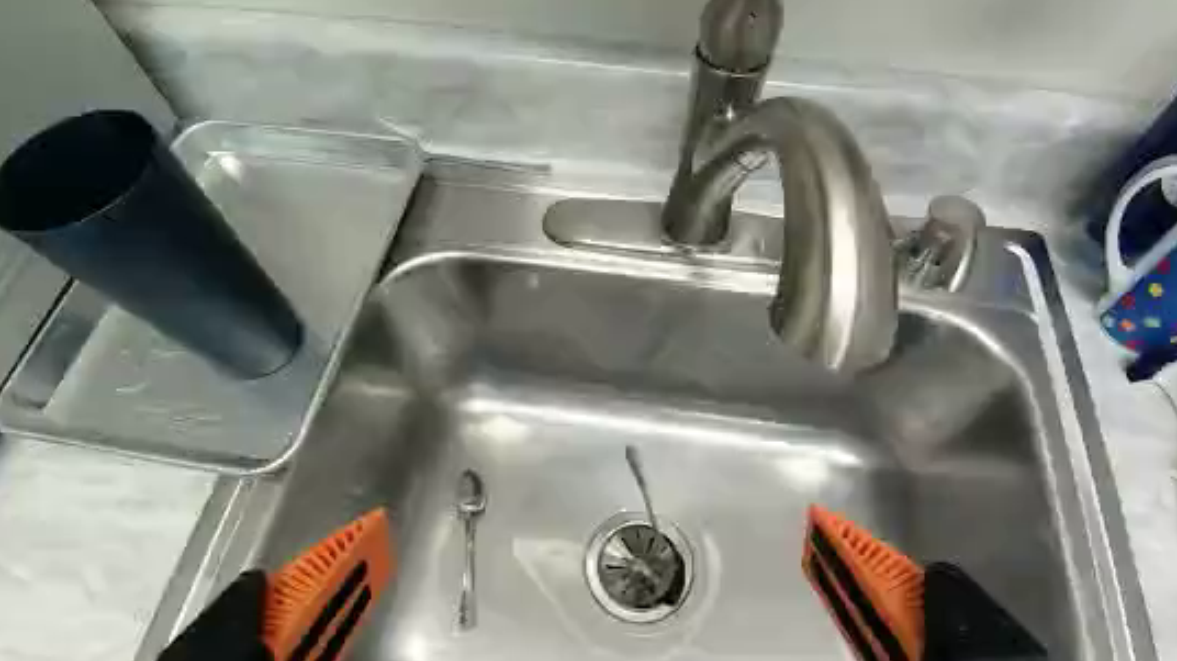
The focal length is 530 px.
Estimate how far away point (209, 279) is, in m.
0.317
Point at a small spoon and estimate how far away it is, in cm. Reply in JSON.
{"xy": [468, 545], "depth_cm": 55.4}
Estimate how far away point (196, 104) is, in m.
0.497
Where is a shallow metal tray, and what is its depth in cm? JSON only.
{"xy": [247, 429], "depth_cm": 38.1}
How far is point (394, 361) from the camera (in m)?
0.477
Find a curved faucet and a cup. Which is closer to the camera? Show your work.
Curved faucet: pixel (837, 238), depth ≈ 20.6 cm
Cup: pixel (167, 258), depth ≈ 28.8 cm
Compare the depths: 20.6 < 28.8
Closer: curved faucet
